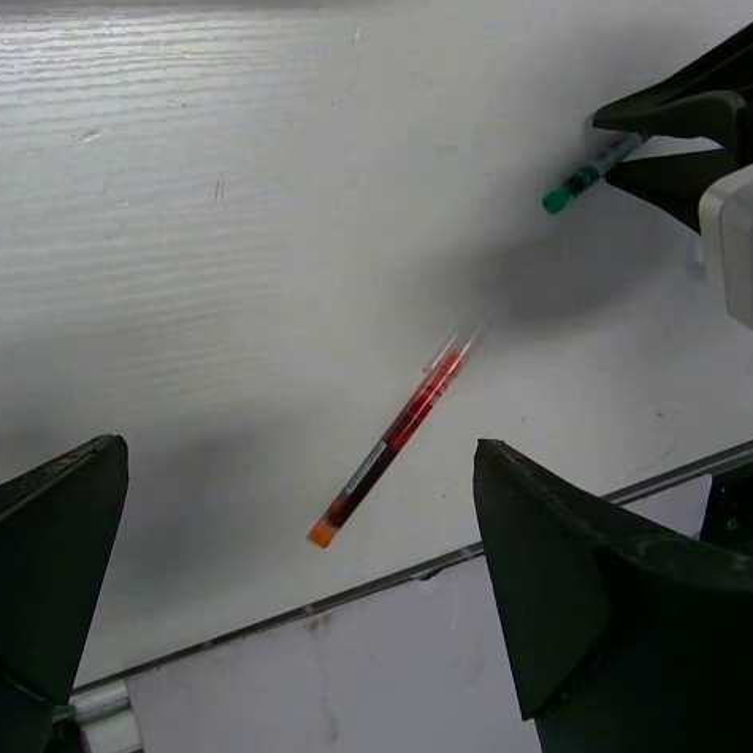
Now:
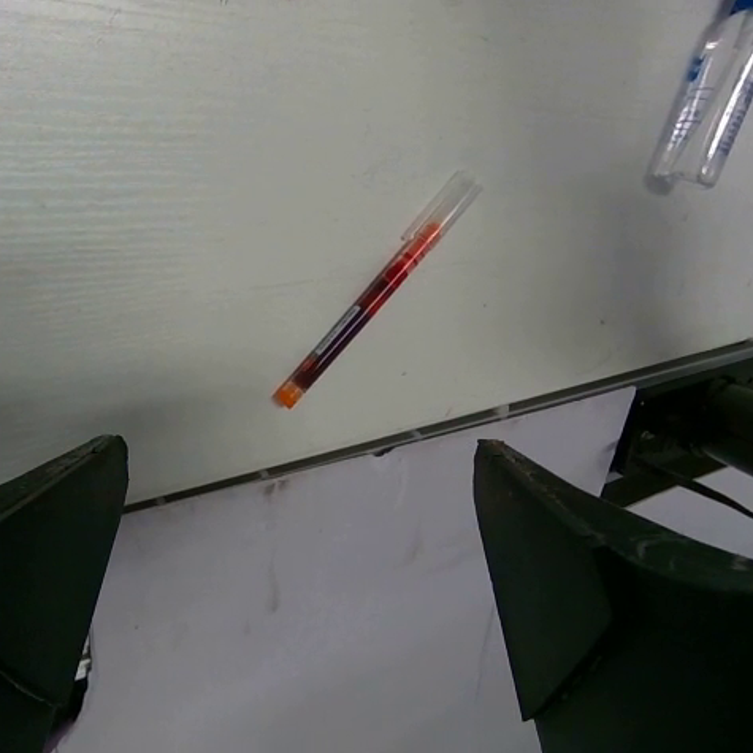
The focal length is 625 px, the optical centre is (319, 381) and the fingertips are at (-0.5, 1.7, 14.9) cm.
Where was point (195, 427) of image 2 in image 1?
[235, 570]
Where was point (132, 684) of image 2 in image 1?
out of view
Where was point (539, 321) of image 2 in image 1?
[586, 425]
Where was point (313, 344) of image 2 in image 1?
[342, 484]
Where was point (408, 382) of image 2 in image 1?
[449, 504]
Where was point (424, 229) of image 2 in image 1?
[444, 360]
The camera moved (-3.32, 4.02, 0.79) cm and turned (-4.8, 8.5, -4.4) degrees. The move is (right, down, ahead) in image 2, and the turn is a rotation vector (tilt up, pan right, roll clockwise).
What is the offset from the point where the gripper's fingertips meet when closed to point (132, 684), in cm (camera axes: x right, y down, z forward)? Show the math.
Match in image 1: out of view, so can't triangulate
Estimated depth ≈ 31.6 cm
Right of the camera ≈ -9.6 cm
Down from the camera ≈ 15.5 cm
Offset = (right, down, depth) − fingertips = (-9.6, 15.5, 31.6) − (-0.5, 1.7, 14.9) = (-9.1, 13.8, 16.7) cm
If I closed now, would that point be between the fingertips? no
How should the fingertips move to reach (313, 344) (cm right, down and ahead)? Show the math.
Match in image 1: (342, 484)
Lens distortion: small
Corrected for the turn = (342, 484) rotated by (4.8, -8.5, 4.4) degrees = (243, 429)
Disparity in y = 429 − 344 = 85 px
Pixels from centre = 429 − 381 = 48 px
Depth = (focal length × move down − pixels from centre × move ahead) / disparity = (625 × 4.02 − 48 × 0.79) / 85 = (2512.5 − 37.92) / 85 = 2474.58 / 85 = 29.1 cm
Right of the camera = (x − centre x) × depth / focal length = (313 − 319) × 29.1 / 625 = -0.3 cm
Down from the camera = (y − centre y) × depth / focal length = (344 − 381) × 29.1 / 625 = -1.7 cm
Offset = (right, down, depth) − fingertips = (-0.3, -1.7, 29.1) − (-0.5, 1.7, 14.9) = (0.2, -3.4, 14.2) cm
If I closed now, would that point be between the fingertips? no
